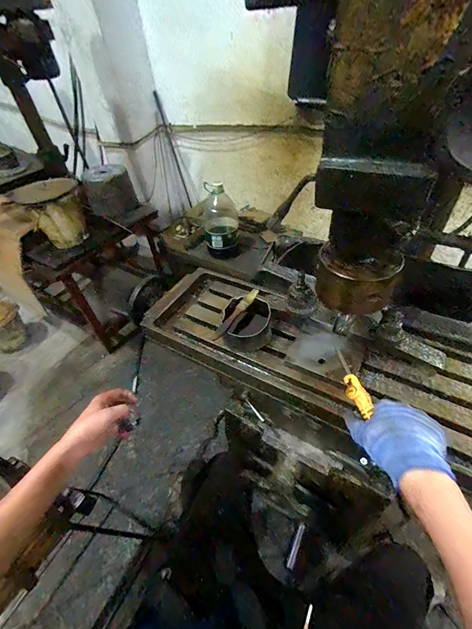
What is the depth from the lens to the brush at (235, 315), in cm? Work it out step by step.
Opposite edges: (257, 289), (212, 339)
Actual size parallel to the image plane ≈ 13.8 cm
Size in pixels = √((257 − 212)² + (339 − 289)²) = 67 px
Focal length ≈ 290 px
Depth = focal length × actual size ÷ size in pixels = 290 × 13.8 ÷ 67 = 59.7 cm
